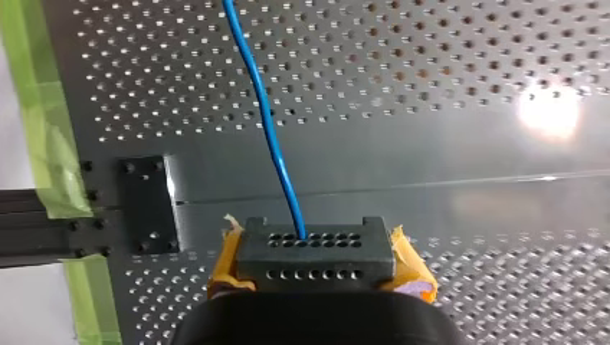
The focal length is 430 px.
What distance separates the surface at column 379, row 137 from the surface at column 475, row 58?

10.5 cm.

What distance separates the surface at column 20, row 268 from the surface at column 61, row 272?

4.7 cm.

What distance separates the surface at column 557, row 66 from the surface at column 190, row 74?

32.2 cm.

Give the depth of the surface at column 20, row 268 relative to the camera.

46.8 cm.

